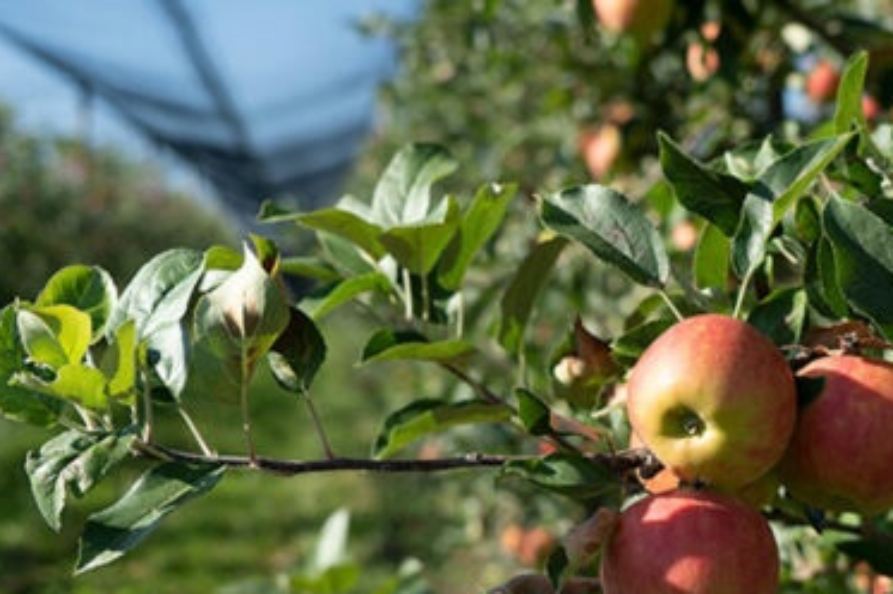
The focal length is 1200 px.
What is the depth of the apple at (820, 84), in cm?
192.6
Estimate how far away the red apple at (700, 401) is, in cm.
67.8
